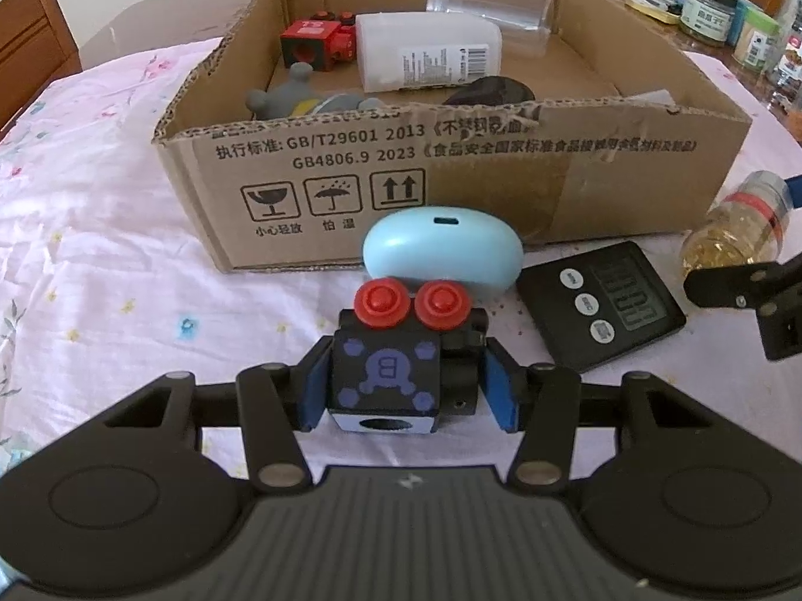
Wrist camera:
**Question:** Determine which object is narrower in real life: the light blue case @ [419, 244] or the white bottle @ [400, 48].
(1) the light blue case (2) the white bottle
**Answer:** 1

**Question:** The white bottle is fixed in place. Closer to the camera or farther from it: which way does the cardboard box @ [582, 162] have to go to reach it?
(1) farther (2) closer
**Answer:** 1

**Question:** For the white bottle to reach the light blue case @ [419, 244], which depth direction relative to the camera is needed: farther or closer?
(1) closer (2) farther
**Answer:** 1

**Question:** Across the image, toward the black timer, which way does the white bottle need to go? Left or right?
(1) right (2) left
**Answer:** 1

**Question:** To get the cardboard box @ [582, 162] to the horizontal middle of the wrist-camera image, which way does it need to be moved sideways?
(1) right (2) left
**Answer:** 2

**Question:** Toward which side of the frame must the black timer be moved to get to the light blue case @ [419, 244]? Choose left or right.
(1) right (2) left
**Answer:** 2

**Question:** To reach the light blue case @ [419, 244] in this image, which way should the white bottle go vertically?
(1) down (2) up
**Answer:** 1

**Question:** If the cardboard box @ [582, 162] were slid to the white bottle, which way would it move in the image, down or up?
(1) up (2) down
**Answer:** 1

